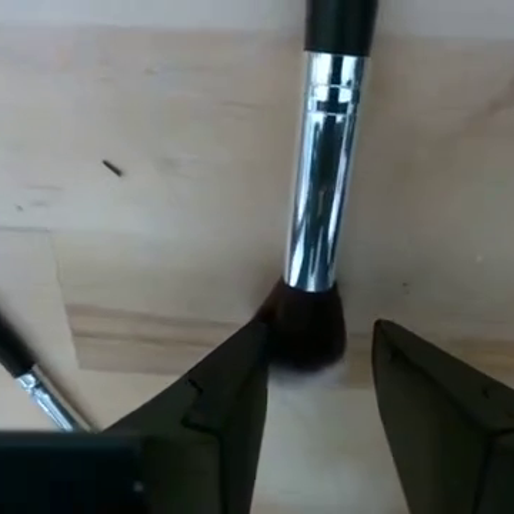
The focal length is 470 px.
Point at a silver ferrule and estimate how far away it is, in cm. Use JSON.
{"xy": [333, 70], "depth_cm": 8.3}
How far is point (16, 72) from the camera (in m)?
0.097
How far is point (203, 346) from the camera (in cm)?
13.0
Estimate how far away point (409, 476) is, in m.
0.084
